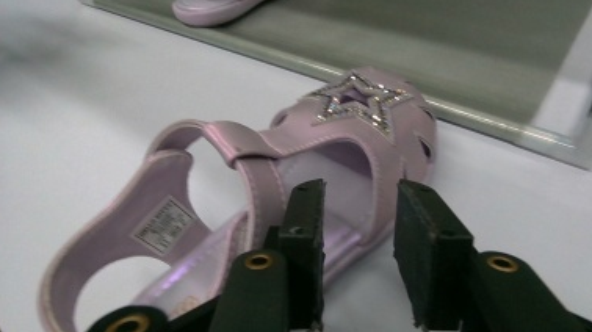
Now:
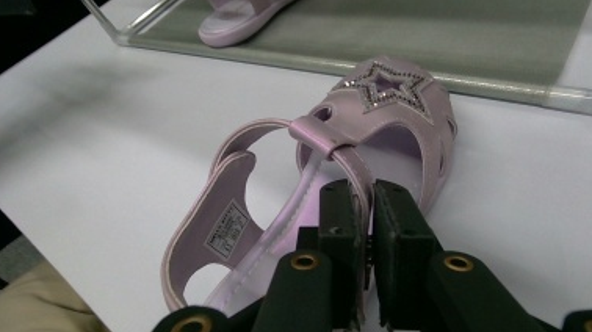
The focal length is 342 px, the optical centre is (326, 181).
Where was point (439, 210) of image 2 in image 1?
hidden
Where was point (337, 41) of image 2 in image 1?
[319, 43]
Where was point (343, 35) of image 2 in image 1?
[327, 38]
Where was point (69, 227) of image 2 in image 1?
out of view
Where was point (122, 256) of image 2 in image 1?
[37, 239]
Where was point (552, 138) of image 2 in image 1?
[520, 178]
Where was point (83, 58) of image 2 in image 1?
[38, 10]
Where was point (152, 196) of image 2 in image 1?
[87, 175]
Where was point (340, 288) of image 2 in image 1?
on the gripper
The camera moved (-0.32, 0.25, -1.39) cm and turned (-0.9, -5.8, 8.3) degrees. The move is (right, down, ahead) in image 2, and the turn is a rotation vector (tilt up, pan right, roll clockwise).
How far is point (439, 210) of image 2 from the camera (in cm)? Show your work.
In image 1: hidden, so can't triangulate
Estimated depth ~ 16.2 cm
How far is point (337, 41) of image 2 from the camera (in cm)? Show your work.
In image 1: (319, 43)
Lens distortion: small
Corrected for the turn = (319, 43) rotated by (0.9, 5.8, -8.3) degrees = (333, 37)
Disparity in x = 333 - 337 = -4 px, too small to triangulate
Estimated depth ~ 26.9 cm
